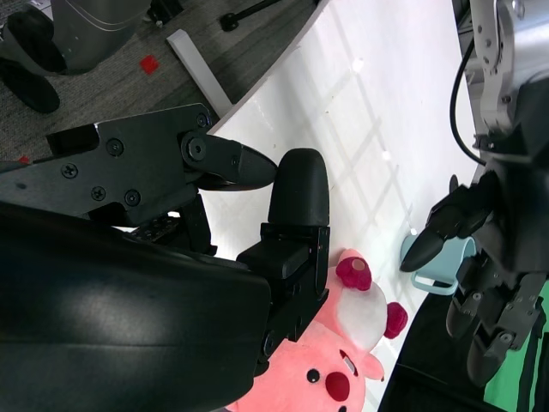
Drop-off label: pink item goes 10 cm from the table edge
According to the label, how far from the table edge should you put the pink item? 10 cm
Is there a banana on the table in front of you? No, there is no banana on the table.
Distance of the point at (x=200, y=89) from camera < 60 inches? Yes or no? Yes.
please estimate depth for the doll at (x=334, y=360)
Answer in inches. Just the number. 11.6
How far away does the point at (x=388, y=234) sit from the point where this was shot, in inches? Just the number. 21.8
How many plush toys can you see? One
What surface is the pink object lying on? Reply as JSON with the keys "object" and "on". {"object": "pink plush toy", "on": "white table"}
